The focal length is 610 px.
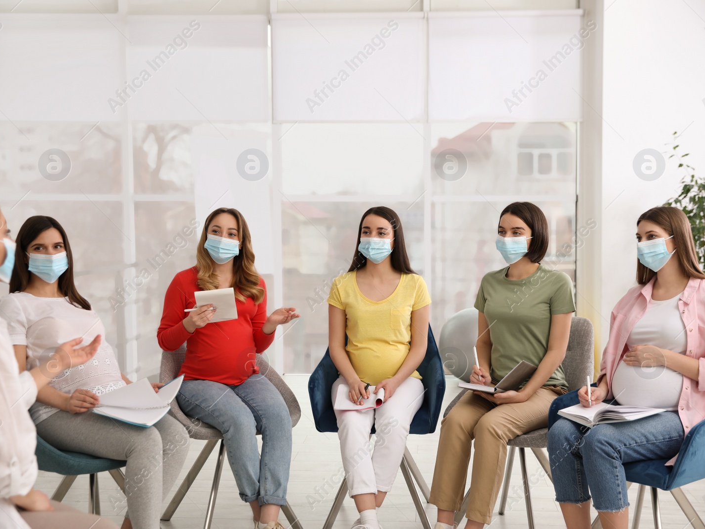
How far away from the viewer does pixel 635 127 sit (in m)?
4.59

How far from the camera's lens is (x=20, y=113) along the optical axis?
495 cm

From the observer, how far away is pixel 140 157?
17.1 feet

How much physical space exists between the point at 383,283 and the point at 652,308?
3.29 ft

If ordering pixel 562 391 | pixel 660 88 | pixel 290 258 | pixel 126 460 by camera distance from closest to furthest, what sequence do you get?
pixel 126 460
pixel 562 391
pixel 660 88
pixel 290 258

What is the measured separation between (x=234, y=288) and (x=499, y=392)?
1093 millimetres

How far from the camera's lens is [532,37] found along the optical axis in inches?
192

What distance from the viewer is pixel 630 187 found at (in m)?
4.59

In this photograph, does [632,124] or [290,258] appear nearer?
[632,124]

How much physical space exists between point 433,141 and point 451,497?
367 centimetres

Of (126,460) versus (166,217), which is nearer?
(126,460)

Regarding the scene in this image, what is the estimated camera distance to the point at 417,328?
8.07ft

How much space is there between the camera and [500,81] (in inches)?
193

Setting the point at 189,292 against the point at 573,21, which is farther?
the point at 573,21

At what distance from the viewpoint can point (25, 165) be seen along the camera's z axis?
515 cm

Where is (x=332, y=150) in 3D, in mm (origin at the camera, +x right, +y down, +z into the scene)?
(-172, -987, 5281)

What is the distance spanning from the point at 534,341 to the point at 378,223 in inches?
30.1

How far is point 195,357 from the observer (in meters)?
2.40

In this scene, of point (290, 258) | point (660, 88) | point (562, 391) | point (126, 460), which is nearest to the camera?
point (126, 460)

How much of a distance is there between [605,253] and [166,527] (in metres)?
3.63

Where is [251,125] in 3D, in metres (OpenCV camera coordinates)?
(-0.86, -1.18, 5.16)

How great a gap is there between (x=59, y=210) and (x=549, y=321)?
4397 millimetres

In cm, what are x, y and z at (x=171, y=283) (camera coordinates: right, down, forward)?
(-73, 8, 245)
